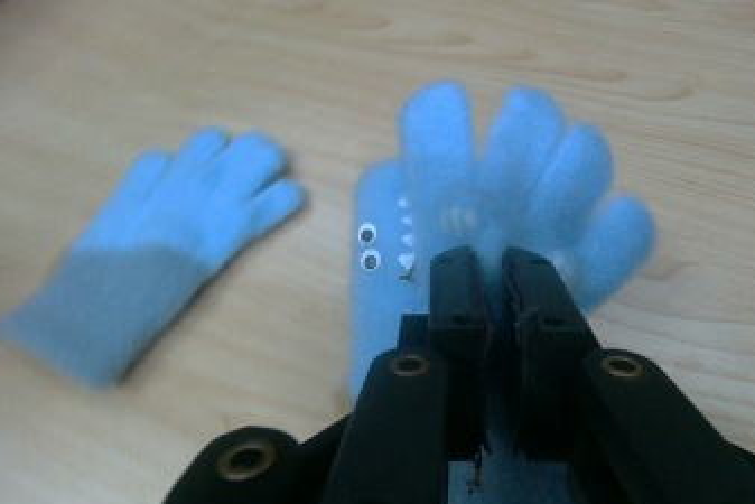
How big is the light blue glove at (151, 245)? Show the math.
True size ≈ 12.8 cm
Opposite edges: (37, 355), (265, 136)
Size in the image = sqrt((265 - 37)^2 + (355 - 136)^2) = 316 px
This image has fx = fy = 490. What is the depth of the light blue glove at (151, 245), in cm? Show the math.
Depth = focal length * true size / size in the image = 490 * 12.8 / 316 = 19.8 cm
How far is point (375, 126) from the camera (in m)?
0.246
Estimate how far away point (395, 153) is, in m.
0.238
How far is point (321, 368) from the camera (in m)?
0.196
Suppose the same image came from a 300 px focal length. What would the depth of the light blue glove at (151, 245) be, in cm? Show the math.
Depth = focal length * true size / size in the image = 300 * 12.8 / 316 = 12.2 cm
